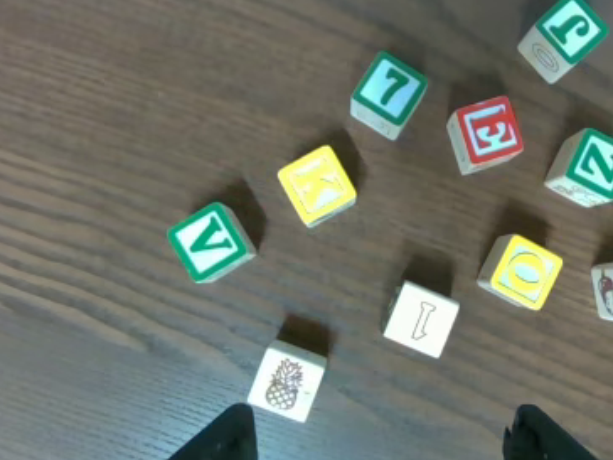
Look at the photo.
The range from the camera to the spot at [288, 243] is 30 cm.
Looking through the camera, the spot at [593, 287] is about 29 cm away.
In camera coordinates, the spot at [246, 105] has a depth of 31 cm.
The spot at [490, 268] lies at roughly 27 cm from the camera.
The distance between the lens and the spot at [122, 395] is 30 cm.
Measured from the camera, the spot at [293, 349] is 28 cm away.
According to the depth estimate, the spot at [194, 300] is 31 cm from the camera.
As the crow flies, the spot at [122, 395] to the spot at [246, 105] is 17 cm.
